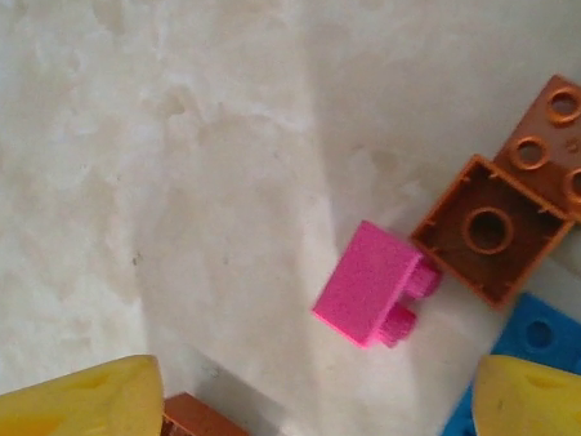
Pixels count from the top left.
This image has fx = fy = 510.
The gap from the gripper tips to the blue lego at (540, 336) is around 7 cm.
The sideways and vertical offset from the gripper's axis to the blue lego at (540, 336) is 6 cm right and 2 cm down.
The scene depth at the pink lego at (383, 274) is 14 cm.
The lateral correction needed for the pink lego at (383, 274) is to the right.
